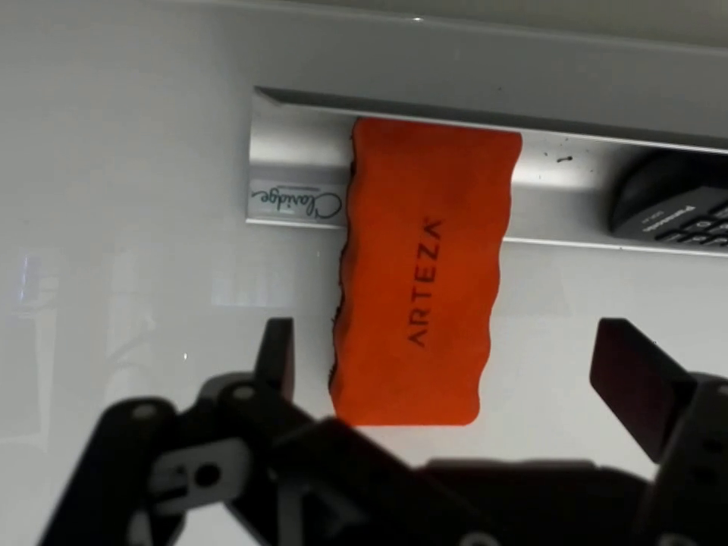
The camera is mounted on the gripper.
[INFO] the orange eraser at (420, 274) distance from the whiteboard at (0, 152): 16.8 centimeters.
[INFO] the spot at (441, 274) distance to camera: 19.2 centimeters.
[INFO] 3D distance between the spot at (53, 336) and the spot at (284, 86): 14.0 centimeters.
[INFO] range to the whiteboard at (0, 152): 21.0 centimeters.
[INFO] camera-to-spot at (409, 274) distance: 19.0 centimeters.
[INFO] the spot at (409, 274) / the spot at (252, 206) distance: 6.9 centimeters.
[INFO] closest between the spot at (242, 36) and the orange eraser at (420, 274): The orange eraser at (420, 274).
